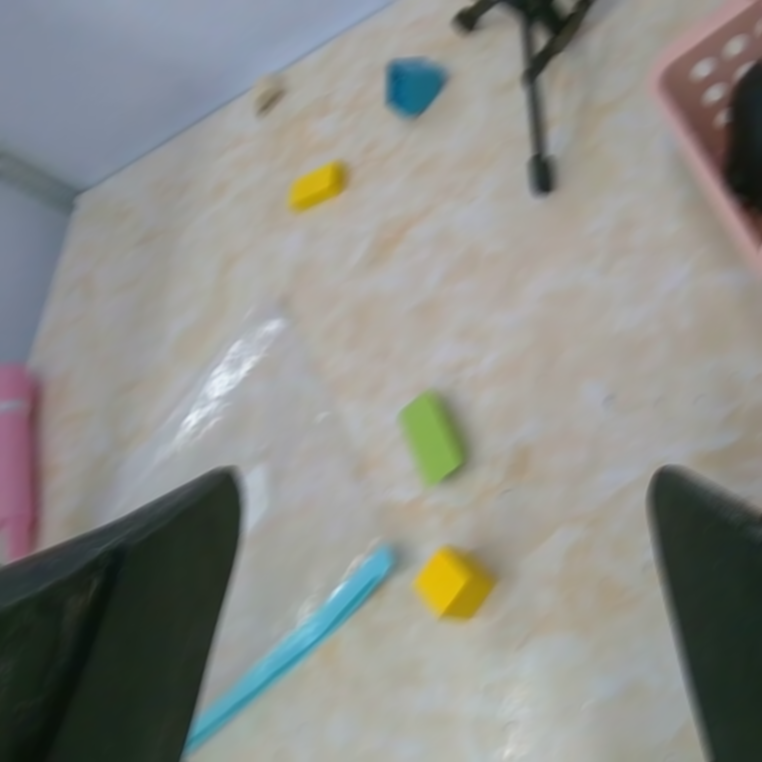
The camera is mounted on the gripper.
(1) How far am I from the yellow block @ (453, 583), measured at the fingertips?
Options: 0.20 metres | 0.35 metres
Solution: 0.20 metres
